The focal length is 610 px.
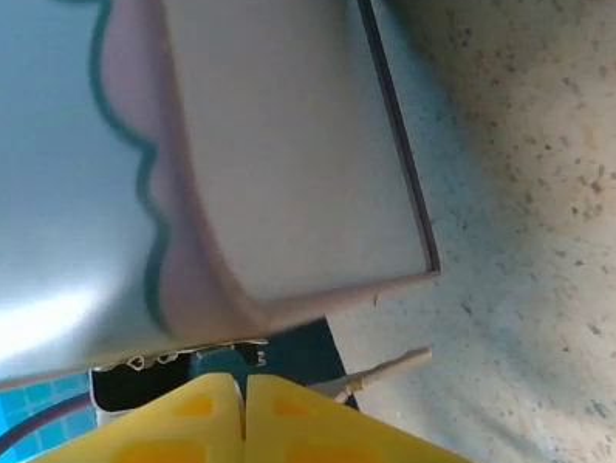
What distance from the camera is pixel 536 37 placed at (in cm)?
13.3

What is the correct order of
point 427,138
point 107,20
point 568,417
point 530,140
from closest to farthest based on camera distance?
1. point 107,20
2. point 530,140
3. point 568,417
4. point 427,138

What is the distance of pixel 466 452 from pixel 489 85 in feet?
0.714

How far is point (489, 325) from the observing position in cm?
22.4

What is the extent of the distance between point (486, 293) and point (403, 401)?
23.8 cm

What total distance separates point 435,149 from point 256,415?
151mm

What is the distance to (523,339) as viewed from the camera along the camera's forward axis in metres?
0.201

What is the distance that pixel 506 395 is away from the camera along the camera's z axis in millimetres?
233

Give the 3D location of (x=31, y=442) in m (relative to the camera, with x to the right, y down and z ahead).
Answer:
(-0.335, 0.256, 0.720)

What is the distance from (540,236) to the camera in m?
0.165

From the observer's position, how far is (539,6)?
0.128 m

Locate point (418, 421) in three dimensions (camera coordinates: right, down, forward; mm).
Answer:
(69, 120, 405)

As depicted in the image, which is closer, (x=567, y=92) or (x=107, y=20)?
(x=107, y=20)

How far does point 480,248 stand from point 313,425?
0.142 m

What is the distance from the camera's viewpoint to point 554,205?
153 mm

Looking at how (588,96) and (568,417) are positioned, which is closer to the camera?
(588,96)

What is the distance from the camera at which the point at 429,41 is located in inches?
7.20

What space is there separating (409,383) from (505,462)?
5.19 inches

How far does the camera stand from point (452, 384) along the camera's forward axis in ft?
0.977

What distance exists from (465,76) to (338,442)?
4.88 inches

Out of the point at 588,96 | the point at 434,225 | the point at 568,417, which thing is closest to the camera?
the point at 588,96

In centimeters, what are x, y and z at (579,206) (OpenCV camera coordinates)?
(6.1, -0.6, 14.4)

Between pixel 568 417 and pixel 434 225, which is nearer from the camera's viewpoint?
pixel 568 417
